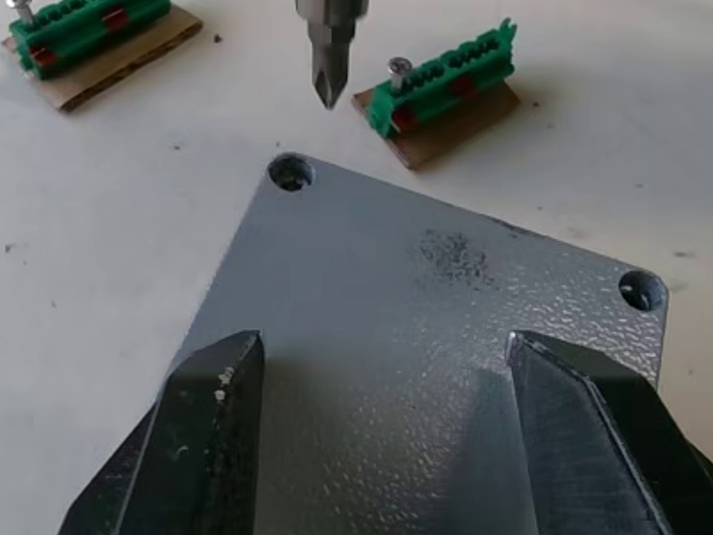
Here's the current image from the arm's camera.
Give the 3D distance separating the lid at pixel (435, 407) and the surface at (384, 102). Roughly is fine.
=> 11 centimeters.
Camera-wise, the surface at (401, 200) or the lid at pixel (435, 407), which is closer?
=> The lid at pixel (435, 407).
the depth at the surface at (384, 102)? Roughly is fine.
=> 19 centimeters.
Estimate the depth separation of the surface at (123, 336) relative to the surface at (191, 477). Roughly is fine.
=> 10 centimeters.
Which one's further back, the surface at (451, 232) or the surface at (590, 50)?
=> The surface at (590, 50).
Taking 2.8 centimeters as the threshold, is the surface at (207, 487) beyond it from the camera? Reply YES or NO.
=> YES.
Based on this photo, what's the distance between the surface at (207, 487) and the surface at (590, 50)? Roughly is fine.
=> 21 centimeters.
